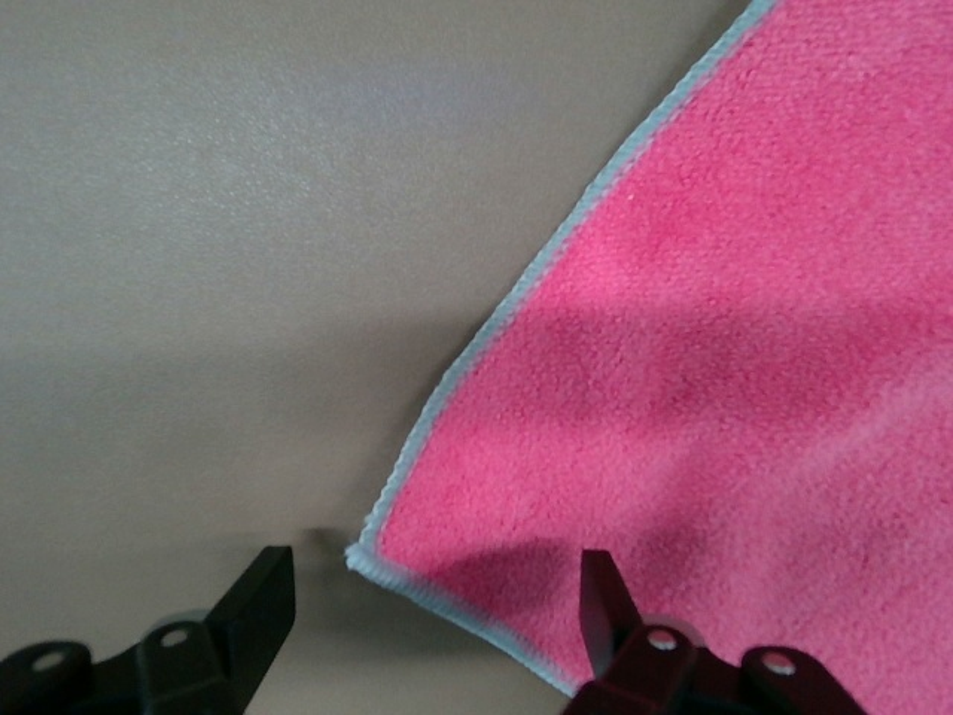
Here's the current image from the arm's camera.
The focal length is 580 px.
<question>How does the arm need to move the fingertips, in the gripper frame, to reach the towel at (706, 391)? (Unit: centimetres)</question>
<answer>Right 7.1 cm, up 5.2 cm, back 0.4 cm</answer>
